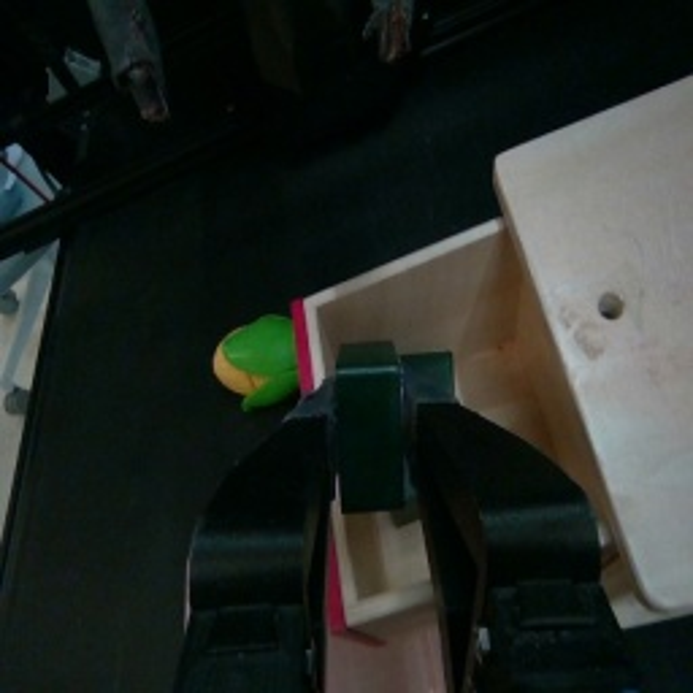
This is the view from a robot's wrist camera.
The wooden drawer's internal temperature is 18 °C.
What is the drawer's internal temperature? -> The drawer's internal temperature is 18 °C.
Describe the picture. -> A black gripper is over an open wooden drawer with a pinkish-red front, and a green and yellow toy lies beside it on a black surface.
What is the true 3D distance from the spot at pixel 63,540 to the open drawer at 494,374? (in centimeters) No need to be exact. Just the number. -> 33
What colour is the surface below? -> Black
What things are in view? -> Gripper, wooden box with a drawer, toy corn, dark green block
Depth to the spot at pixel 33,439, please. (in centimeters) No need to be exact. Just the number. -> 37
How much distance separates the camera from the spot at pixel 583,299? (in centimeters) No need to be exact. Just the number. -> 17
